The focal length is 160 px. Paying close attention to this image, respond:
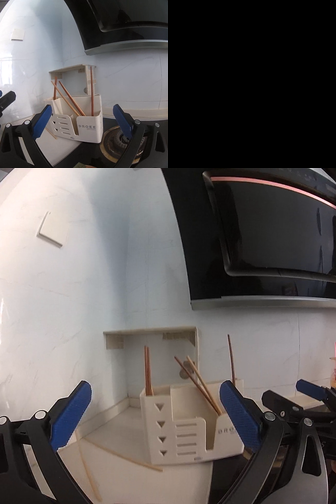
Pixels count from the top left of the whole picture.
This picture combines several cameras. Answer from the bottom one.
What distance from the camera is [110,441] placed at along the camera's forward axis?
1.076 ft

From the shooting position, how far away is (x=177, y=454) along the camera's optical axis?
24.8cm

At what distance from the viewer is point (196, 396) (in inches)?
11.47

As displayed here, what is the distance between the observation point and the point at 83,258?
1.248ft

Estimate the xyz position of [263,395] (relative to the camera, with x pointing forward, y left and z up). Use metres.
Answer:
(0.138, -0.104, -0.062)

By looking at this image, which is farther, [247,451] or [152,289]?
[152,289]

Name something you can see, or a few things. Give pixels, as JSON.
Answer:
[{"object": "counter", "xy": [127, 478]}]

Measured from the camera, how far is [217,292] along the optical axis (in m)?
0.442

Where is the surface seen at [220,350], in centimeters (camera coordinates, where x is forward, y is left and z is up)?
(52.6, -18.0, -4.8)

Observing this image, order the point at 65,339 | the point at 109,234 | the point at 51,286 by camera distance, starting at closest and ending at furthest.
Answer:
1. the point at 51,286
2. the point at 65,339
3. the point at 109,234

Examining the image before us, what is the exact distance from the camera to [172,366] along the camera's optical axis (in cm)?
56.5

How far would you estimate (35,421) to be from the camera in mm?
49

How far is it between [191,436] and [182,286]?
1.589 feet

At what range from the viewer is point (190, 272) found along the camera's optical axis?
1.460 ft

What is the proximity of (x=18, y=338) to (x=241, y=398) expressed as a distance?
0.351m

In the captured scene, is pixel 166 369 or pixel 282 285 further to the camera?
pixel 166 369

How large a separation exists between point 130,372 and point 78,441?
34.7 centimetres

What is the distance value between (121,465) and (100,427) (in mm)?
192
